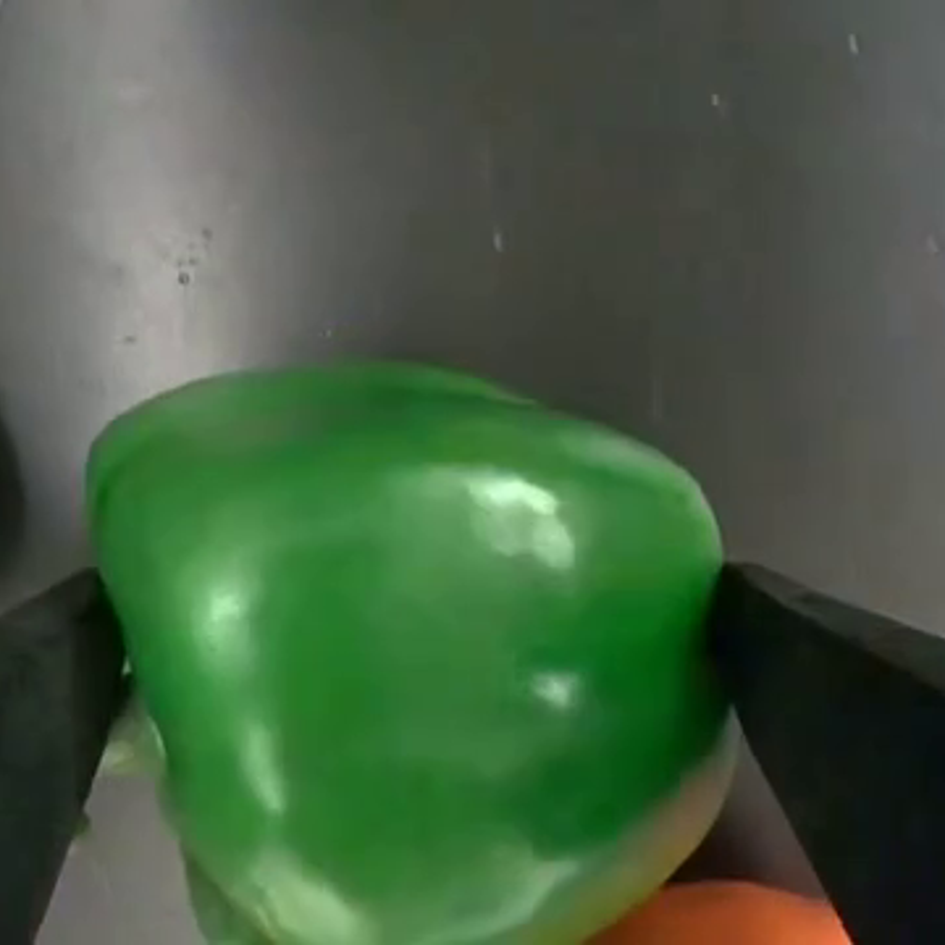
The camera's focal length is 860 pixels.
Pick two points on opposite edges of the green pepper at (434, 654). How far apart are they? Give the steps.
True span ≈ 6.5 cm
Opposite edges: (129, 654), (702, 654)
Span in the image = 702 - 129 = 573 px
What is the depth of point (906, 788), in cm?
7.5
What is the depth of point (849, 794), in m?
0.082
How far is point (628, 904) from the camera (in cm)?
10.4
